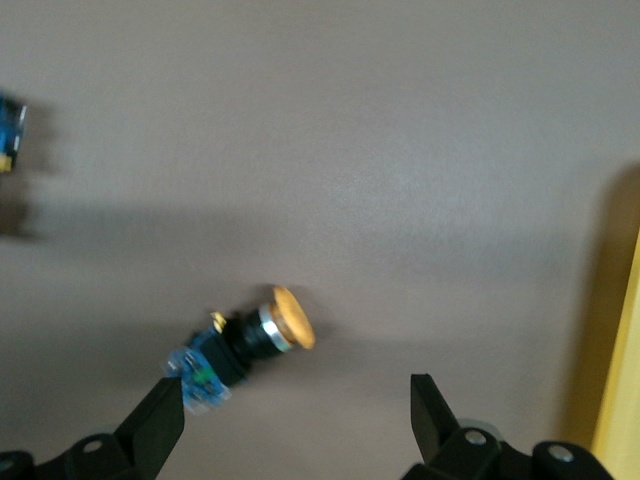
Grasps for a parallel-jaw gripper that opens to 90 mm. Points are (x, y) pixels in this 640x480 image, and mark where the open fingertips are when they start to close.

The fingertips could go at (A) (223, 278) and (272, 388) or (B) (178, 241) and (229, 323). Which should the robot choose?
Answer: A

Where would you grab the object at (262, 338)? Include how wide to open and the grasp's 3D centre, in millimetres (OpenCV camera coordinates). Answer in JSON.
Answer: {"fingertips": [[212, 291], [268, 377]], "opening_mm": 61, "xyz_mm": [-47, 55, 225]}

